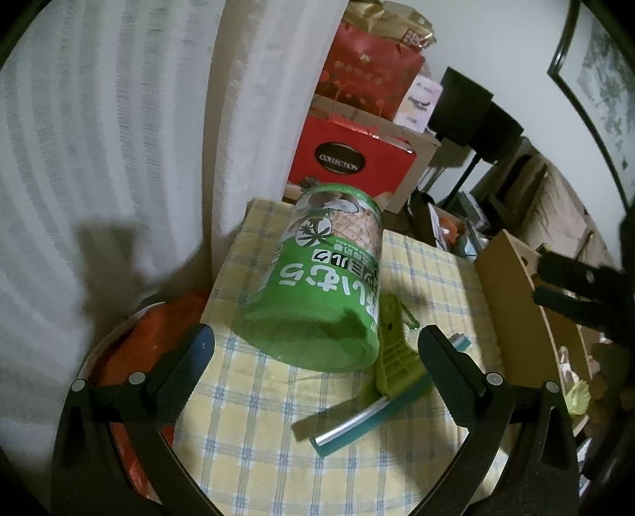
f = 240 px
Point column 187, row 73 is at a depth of 13.4 cm.
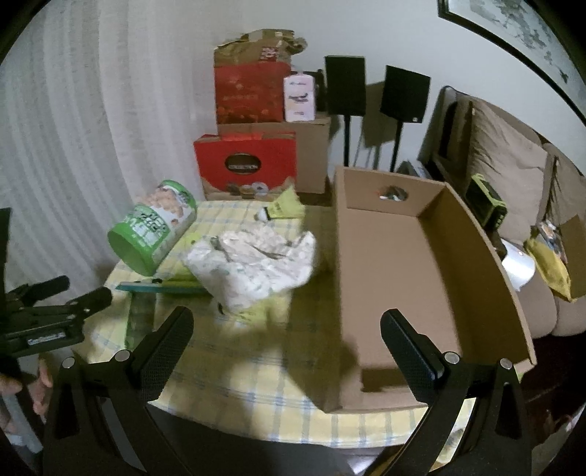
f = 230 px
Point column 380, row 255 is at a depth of 33.9 cm.
